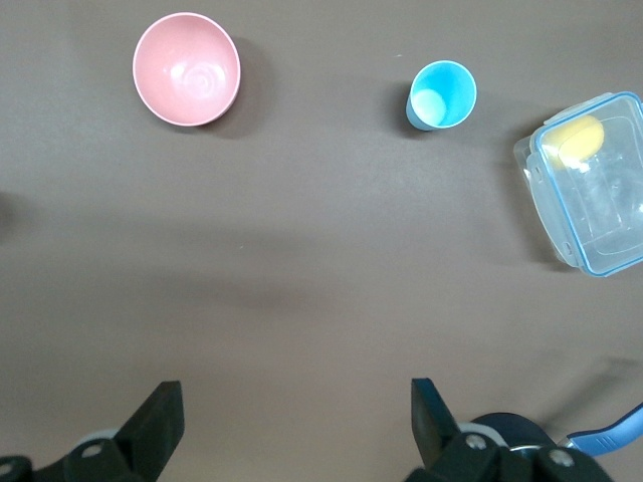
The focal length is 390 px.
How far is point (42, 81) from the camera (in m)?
0.538
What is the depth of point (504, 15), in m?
0.514
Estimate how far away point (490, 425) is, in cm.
56.8
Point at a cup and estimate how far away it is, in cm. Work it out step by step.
Pixel: (443, 94)
Endpoints: (441, 60), (441, 128)
Apparent span = 128 - 60 = 68 px
Real span ≈ 8.7 cm
Depth = focal length * real span / apparent span = 390 * 8.7 / 68 = 49.9 cm
